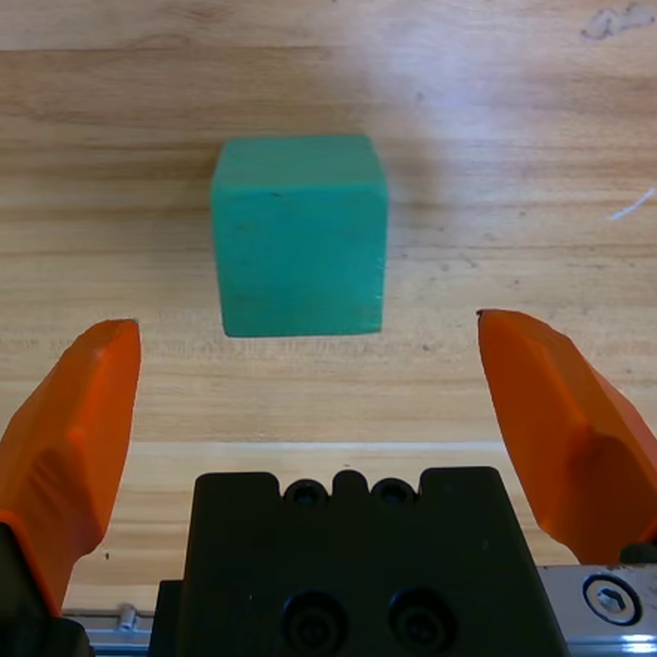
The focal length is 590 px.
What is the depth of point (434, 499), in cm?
7.6
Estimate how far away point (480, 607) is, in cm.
6.3
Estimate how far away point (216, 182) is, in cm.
13.4
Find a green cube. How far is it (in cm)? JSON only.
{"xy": [300, 203], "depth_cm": 13.0}
